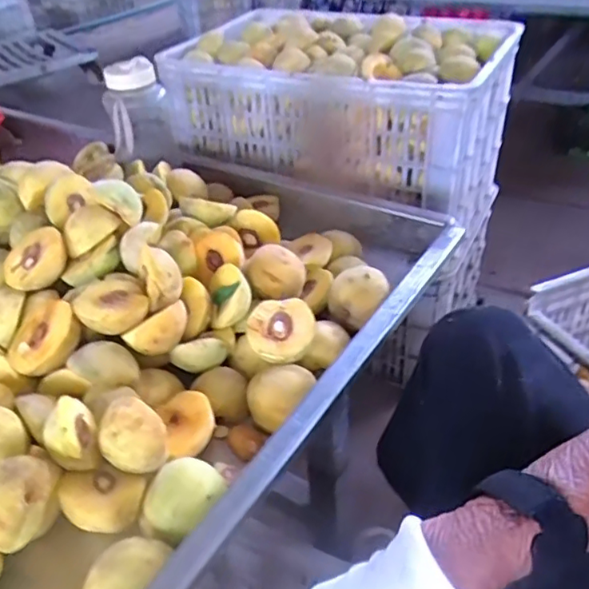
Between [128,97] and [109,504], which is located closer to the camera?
[109,504]

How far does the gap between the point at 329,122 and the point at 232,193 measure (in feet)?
0.566

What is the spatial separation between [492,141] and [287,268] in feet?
1.982

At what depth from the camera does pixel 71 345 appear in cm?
52.0

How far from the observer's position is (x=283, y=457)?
0.436 meters

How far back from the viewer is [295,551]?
54.6cm

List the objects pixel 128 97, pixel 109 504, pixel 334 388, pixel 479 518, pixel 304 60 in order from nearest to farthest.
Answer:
pixel 479 518 < pixel 109 504 < pixel 334 388 < pixel 128 97 < pixel 304 60

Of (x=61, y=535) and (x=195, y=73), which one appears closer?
(x=61, y=535)

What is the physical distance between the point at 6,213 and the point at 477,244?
2.743ft

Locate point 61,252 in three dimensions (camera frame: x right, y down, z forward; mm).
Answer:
(-238, -42, 591)

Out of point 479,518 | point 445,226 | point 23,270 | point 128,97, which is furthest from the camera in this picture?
point 128,97

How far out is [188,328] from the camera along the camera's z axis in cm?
56.3

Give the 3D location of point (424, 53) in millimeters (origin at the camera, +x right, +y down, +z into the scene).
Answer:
(194, -359, 867)

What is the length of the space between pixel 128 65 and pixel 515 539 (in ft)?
2.251

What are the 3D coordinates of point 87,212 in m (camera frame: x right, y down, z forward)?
(-0.214, -0.085, 0.600)

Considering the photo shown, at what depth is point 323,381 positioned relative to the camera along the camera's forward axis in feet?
1.616

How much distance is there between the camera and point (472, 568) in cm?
27.4

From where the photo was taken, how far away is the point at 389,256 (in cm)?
74.2

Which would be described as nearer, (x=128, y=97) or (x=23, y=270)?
(x=23, y=270)

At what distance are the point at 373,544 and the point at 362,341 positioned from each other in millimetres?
424

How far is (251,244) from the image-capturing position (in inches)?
26.68

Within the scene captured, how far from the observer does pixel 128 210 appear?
605 mm

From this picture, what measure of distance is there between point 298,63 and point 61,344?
56.0 cm
